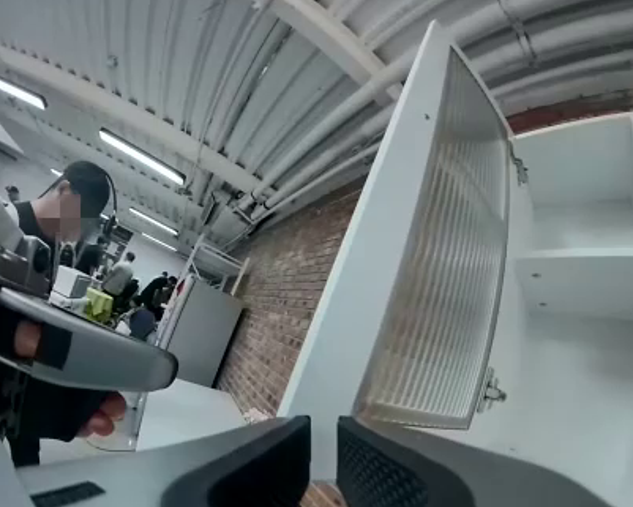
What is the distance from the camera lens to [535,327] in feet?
1.23

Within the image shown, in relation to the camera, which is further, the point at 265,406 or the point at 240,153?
the point at 240,153

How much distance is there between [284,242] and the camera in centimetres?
216.4

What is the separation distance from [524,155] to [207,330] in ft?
7.14

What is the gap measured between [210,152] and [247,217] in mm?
850

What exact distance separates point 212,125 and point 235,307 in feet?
5.92

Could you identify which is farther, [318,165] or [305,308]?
[318,165]

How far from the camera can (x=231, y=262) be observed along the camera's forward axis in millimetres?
2902

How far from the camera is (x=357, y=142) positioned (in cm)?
138.0

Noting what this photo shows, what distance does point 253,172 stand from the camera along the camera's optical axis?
9.145 ft

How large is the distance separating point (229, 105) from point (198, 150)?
0.78 m

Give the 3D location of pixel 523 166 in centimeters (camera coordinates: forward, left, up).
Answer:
(39.1, -41.3, 19.7)

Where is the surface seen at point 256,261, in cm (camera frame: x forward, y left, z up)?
(260.7, 66.1, -7.7)

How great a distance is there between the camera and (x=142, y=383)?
0.338ft

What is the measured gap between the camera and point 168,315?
1898 mm

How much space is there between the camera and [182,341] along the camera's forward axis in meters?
1.73
